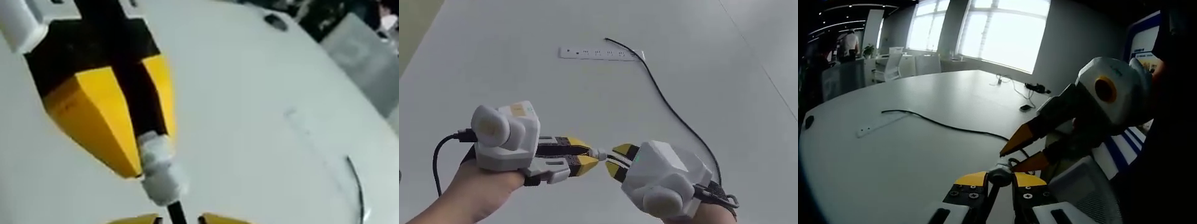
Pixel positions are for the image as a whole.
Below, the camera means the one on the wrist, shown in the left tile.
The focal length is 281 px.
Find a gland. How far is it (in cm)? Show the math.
Location: (163, 170)
Edges: (143, 133), (174, 203)
Apparent size = sqrt((174 - 143)^2 + (203 - 133)^2) = 77 px
Actual size: about 3.2 cm
Distance from the camera = focal length * actual size / apparent size = 281 * 3.2 / 77 = 11.7 cm
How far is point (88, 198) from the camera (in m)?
0.284
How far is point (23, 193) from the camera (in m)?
0.254
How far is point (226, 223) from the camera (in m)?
0.092
